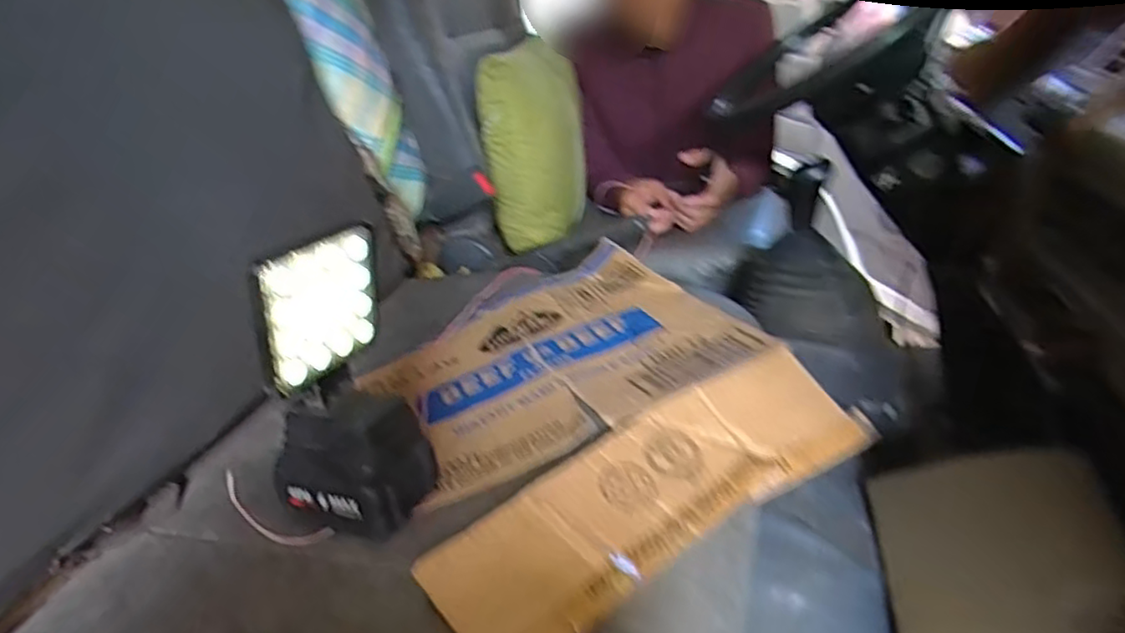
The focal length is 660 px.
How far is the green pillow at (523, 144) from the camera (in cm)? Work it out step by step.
Edges: (520, 41), (553, 242)
Actual size: about 33.7 cm
Size in pixels = sqrt((553 - 520)^2 + (242 - 41)^2) = 204 px
Distance from the camera = focal length * actual size / size in pixels = 660 * 33.7 / 204 = 109.0 cm
